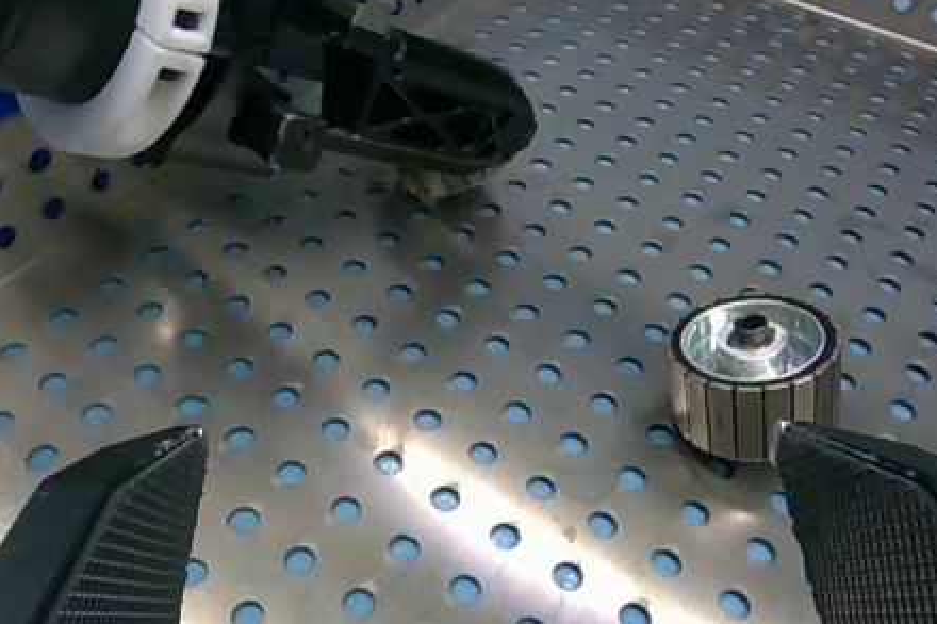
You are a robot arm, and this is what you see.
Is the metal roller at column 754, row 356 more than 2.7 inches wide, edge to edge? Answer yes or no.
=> No.
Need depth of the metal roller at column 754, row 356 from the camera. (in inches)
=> 7.5
